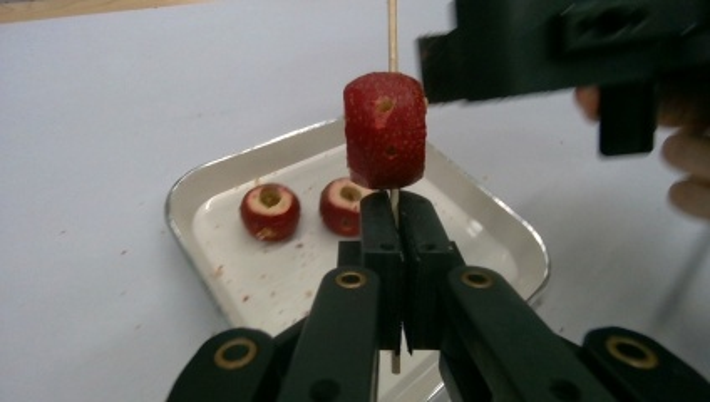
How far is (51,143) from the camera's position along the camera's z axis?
20.8 centimetres

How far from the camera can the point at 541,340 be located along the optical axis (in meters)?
0.05

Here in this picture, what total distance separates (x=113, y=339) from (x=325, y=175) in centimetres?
13.0

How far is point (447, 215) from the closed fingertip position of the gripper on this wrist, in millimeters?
108

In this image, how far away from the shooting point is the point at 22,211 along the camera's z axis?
6.92 inches

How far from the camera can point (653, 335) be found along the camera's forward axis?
0.18 metres

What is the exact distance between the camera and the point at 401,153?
78mm

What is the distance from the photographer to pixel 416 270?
2.76 inches

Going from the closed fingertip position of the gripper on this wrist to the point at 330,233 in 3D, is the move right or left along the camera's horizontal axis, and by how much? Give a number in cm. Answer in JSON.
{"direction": "left", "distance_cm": 2.3}

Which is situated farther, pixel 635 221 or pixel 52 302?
pixel 635 221

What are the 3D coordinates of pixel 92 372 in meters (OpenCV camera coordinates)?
(-0.098, 0.065, 0.134)

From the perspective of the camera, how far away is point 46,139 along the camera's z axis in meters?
0.21

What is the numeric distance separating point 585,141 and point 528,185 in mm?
93

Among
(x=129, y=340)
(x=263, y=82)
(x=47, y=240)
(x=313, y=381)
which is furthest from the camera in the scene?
(x=263, y=82)

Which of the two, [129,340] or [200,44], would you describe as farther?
[200,44]

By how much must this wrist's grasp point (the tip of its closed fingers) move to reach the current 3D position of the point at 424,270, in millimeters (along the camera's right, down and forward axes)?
(3, 7, -43)

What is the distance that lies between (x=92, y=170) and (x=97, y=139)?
0.087ft

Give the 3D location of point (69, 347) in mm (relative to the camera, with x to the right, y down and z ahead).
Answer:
(-110, 57, 139)

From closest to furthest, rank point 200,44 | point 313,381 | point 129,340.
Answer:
point 313,381 → point 129,340 → point 200,44

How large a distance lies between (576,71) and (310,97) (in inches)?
8.64

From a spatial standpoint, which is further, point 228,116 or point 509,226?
point 228,116

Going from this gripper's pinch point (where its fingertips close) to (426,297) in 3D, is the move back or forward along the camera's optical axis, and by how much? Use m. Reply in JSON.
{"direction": "back", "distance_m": 0.042}

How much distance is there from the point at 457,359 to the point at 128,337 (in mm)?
138

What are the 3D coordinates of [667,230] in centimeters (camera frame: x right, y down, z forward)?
(20.4, 2.0, 23.3)

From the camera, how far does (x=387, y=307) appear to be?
0.07 metres

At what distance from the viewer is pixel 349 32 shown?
0.36m

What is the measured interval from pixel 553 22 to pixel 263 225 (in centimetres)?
13.6
